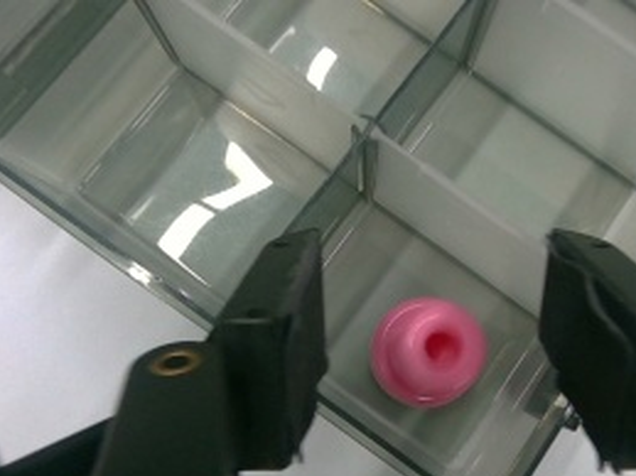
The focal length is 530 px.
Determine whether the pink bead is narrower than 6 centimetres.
Yep

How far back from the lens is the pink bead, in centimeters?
~12.1 centimetres

